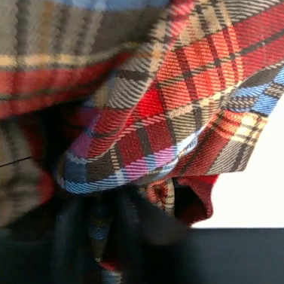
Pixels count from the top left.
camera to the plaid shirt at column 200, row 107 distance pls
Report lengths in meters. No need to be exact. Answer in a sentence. In this image, the depth of the plaid shirt at column 200, row 107 is roughly 0.09 m.
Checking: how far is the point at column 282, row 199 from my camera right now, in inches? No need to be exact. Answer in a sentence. The distance from the camera to the point at column 282, row 199 is 8 in.
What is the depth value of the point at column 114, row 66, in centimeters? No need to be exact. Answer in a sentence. Relative to the camera, the point at column 114, row 66 sits at a depth of 8 cm.
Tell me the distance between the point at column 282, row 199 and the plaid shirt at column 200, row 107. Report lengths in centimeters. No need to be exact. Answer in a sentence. The distance separating the point at column 282, row 199 and the plaid shirt at column 200, row 107 is roughly 15 cm.
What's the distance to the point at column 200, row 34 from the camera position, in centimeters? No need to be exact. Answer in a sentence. In camera coordinates, the point at column 200, row 34 has a depth of 9 cm.
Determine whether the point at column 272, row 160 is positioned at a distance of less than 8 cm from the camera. nope
